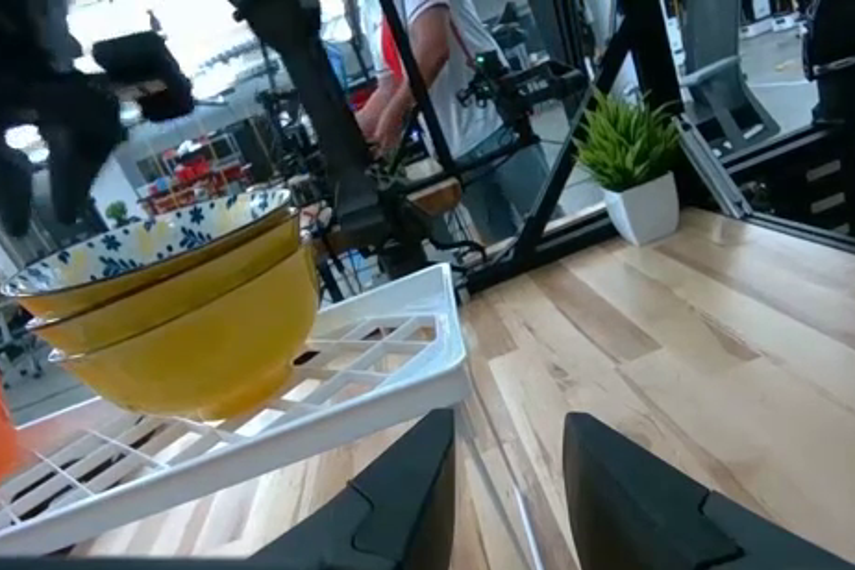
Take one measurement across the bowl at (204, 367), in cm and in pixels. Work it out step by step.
True size: about 9.3 cm
Opposite edges: (107, 399), (315, 312)
Size in the image = sqrt((315 - 107)^2 + (399 - 312)^2) = 225 px
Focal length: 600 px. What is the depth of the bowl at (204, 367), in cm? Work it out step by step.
Depth = focal length * true size / size in the image = 600 * 9.3 / 225 = 24.8 cm
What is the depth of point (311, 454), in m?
0.229
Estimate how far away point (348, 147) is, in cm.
67.1
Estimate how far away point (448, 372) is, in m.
0.214
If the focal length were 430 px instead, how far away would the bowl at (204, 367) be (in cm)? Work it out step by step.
Depth = focal length * true size / size in the image = 430 * 9.3 / 225 = 17.8 cm
